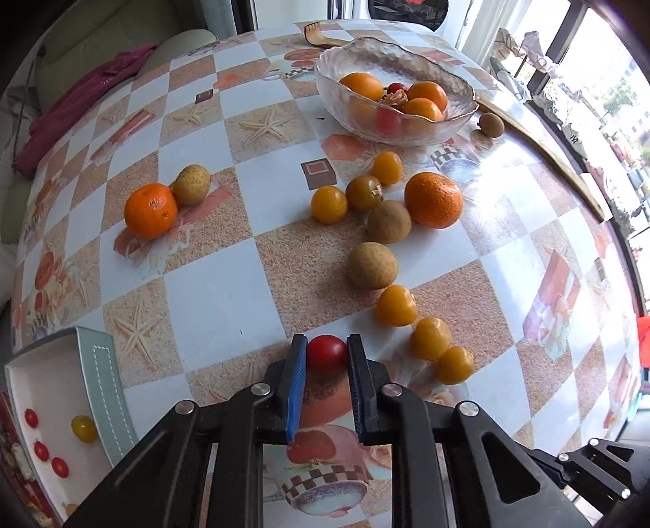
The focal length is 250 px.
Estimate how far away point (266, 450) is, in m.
0.112
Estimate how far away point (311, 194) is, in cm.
15.6
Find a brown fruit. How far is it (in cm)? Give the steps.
Position in the image: (389, 220)
Edge pixels: (367, 222), (411, 222)
Size in the image = 411 - 367 = 44 px
Physical size ≈ 2.4 cm
Distance from the camera = focal length × physical size / size in the image = 250 × 2.4 / 44 = 13.6 cm
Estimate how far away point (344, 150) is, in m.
0.168
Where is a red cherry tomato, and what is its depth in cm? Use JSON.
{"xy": [326, 351], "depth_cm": 11.3}
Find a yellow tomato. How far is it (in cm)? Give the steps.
Position in the image: (396, 303)
Edge pixels: (390, 286), (401, 326)
Size in the image = √((401 - 390)² + (326 - 286)²) = 41 px
Physical size ≈ 2.1 cm
Distance from the camera = focal length × physical size / size in the image = 250 × 2.1 / 41 = 12.8 cm
